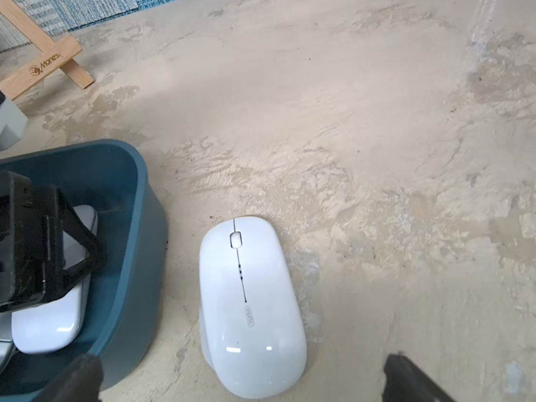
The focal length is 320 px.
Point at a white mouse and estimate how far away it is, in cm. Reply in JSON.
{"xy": [252, 330], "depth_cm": 18.3}
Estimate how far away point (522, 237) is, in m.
0.203
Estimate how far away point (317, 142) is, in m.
0.282
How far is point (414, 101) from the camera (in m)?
0.279
